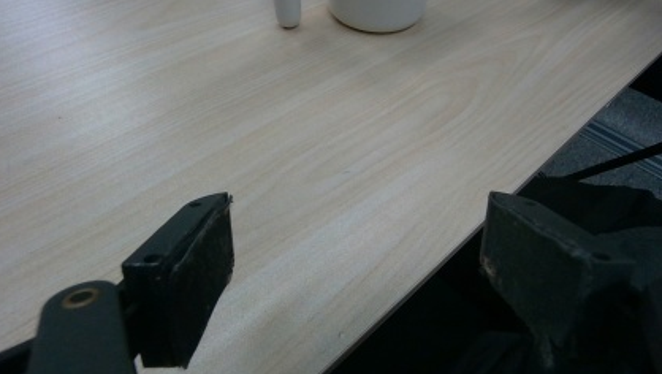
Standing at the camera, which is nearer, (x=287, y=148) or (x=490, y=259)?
(x=490, y=259)

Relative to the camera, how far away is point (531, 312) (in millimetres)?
78

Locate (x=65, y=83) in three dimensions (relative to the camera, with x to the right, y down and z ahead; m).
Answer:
(-0.155, -0.061, 0.199)

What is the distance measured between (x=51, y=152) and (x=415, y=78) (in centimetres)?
20.0

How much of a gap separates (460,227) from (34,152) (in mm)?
205

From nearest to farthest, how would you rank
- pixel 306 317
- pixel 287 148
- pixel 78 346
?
pixel 78 346
pixel 306 317
pixel 287 148

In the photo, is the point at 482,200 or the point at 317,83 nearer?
the point at 482,200

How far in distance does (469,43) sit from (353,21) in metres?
0.08

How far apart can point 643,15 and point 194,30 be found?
335 mm

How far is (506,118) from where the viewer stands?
191 millimetres

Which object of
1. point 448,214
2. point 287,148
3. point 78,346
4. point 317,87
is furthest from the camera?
point 317,87

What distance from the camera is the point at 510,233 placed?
8.5cm

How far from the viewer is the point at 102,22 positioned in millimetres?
237

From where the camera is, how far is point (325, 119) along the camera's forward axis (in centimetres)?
18.6

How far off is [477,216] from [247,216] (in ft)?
0.33

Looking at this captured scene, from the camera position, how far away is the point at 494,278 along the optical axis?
0.09 m

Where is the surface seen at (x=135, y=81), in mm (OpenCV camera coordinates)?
(-115, -62, 201)

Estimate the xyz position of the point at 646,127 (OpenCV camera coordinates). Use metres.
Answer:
(0.982, -0.185, 1.060)

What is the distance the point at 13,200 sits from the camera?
151 mm

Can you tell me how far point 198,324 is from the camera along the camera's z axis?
7.5 centimetres

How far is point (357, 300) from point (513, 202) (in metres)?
0.07

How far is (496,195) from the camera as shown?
0.310 feet

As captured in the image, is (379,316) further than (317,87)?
No
